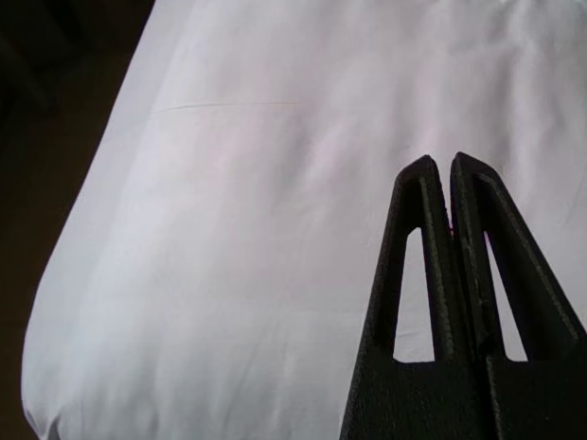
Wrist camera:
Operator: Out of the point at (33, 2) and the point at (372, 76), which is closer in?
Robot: Between the point at (33, 2) and the point at (372, 76), the one closer to the camera is the point at (372, 76).
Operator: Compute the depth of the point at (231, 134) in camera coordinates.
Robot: Seen from the camera, the point at (231, 134) lies at a depth of 39.6 cm.
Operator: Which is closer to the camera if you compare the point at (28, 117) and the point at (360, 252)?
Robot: Depth-wise, of the point at (28, 117) and the point at (360, 252), the nearer is the point at (360, 252).
